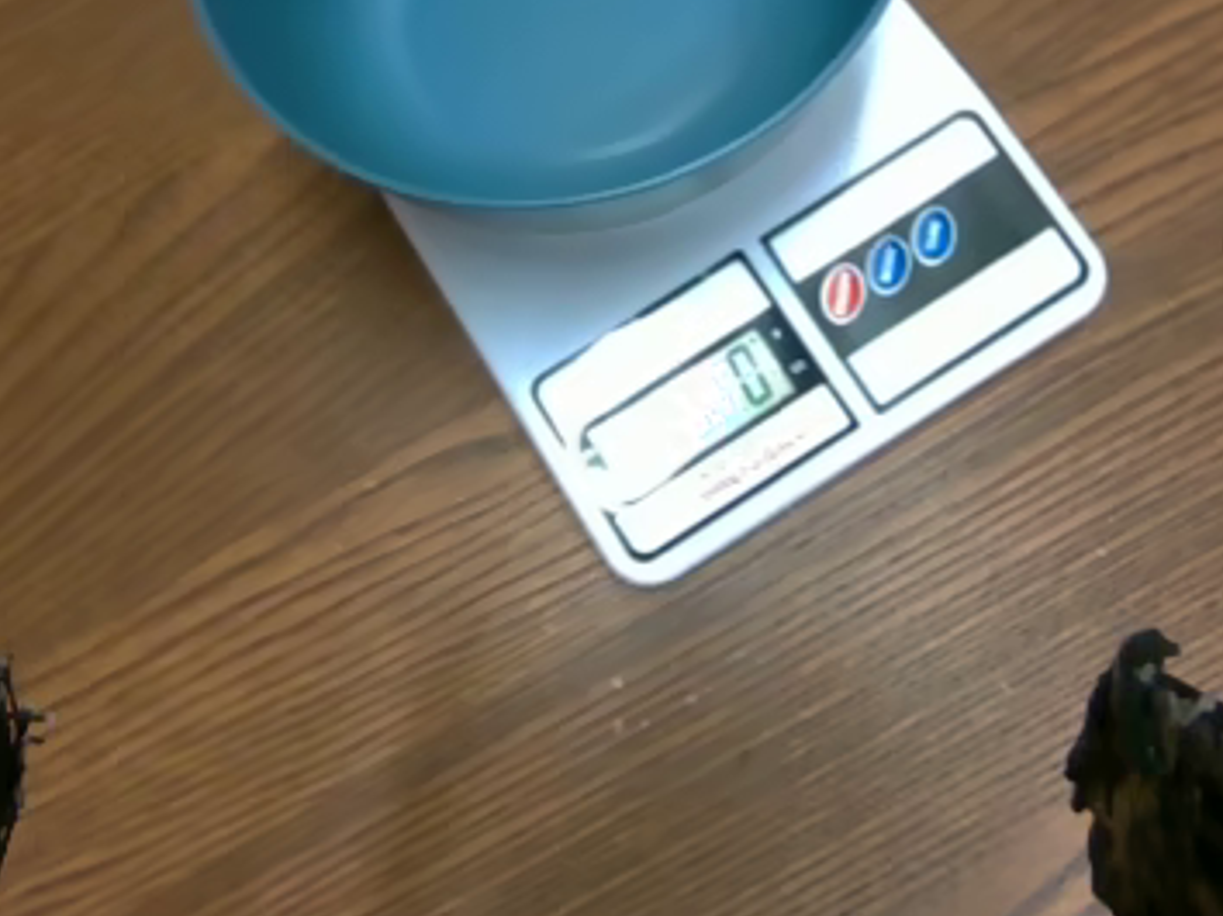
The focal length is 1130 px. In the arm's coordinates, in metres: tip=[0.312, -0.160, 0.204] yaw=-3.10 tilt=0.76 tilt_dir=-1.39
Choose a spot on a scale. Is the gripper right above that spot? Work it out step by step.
Scale: at (723, 340)
Spot straight below the gripper: (666, 682)
Gap right in the picture ≈ 0.018 m
Gap up in the picture ≈ 0.086 m
Picture right, in the arm's axes = (cos(yaw), sin(yaw)) = (cos(-3.10), sin(-3.10)) = (-0.999, -0.042)
Picture up, in the arm's axes = (-sin(yaw), cos(yaw)) = (0.042, -0.999)
Move = gap right * picture right + gap up * picture up = 0.018 * (-0.999, -0.042) + 0.086 * (0.042, -0.999) = (-0.014, -0.087) m
Goal = tip + move = (0.312, -0.160) + (-0.014, -0.087) = (0.298, -0.247) m
Distance to move = sqrt((-0.014)^2 + (-0.087)^2) = 0.088 m
Lined up (within 0.02 m)? 0.088 >= 0.02, so no
